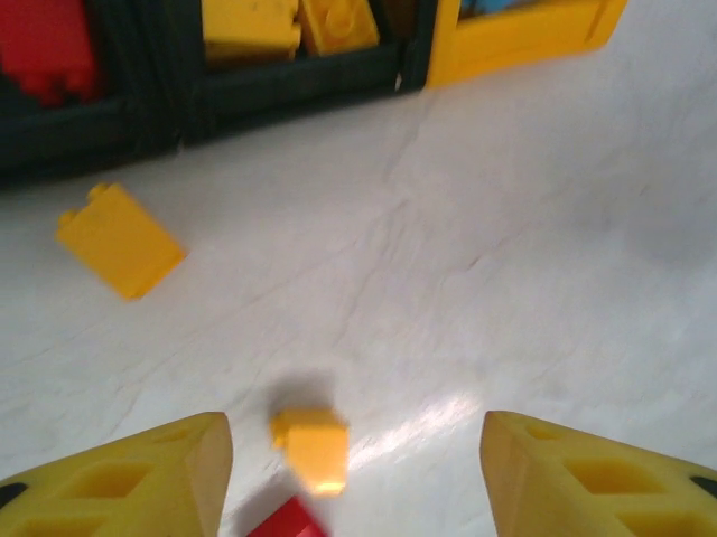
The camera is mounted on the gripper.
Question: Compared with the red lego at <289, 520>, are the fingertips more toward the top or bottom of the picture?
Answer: The fingertips are closer to the top edge than the red lego at <289, 520>.

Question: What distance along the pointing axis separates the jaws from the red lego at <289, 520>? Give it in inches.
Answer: 2.6in along the approach axis.

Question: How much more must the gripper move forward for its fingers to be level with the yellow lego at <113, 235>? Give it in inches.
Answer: Still 3.9in.

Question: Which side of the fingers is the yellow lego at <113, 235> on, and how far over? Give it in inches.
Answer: Close to 3.9in to the left.

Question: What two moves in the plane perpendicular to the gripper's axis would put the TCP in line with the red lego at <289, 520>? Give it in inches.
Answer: Move 1.2in to the left and 5.0in down.

